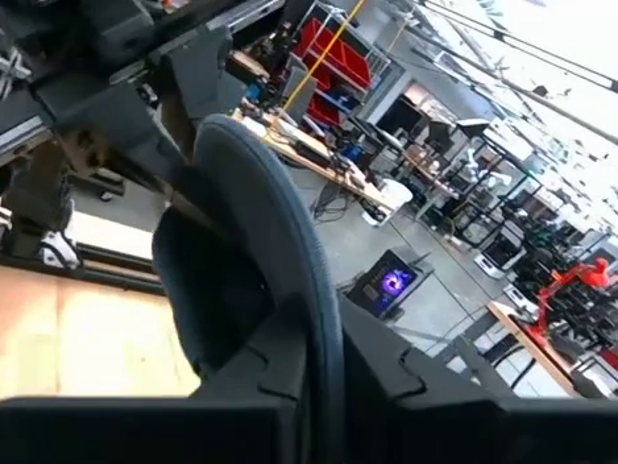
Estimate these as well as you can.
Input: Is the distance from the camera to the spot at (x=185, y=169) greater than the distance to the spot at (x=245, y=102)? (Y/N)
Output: N.
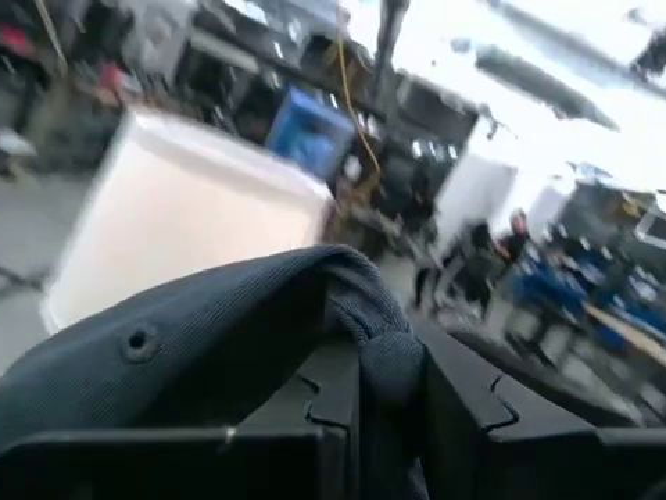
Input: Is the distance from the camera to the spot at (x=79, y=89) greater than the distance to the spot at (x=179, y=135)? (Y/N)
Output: Y.
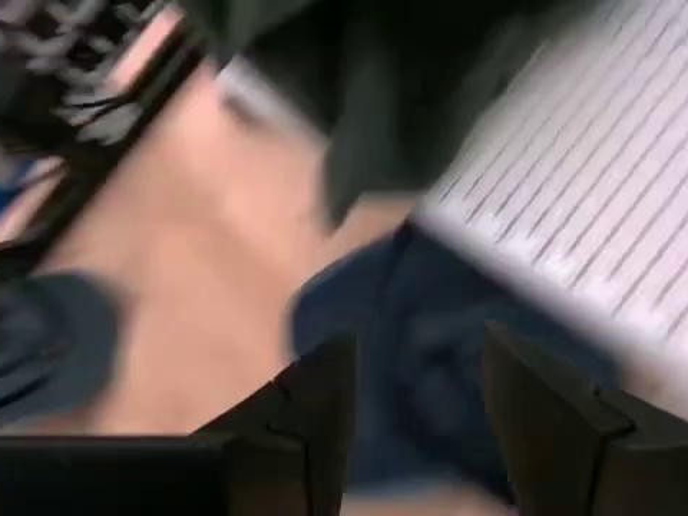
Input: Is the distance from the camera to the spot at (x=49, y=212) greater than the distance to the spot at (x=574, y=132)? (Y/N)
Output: Y.
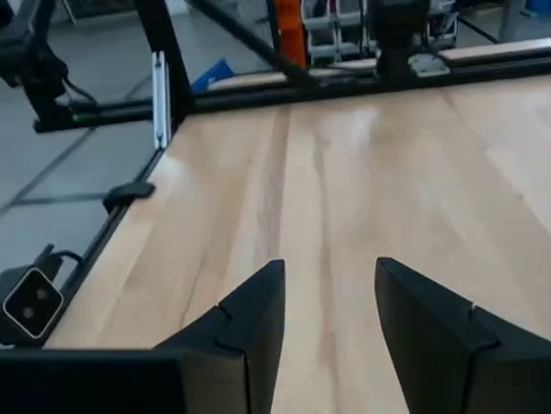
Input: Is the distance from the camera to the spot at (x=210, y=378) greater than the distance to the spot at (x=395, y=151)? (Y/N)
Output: N.
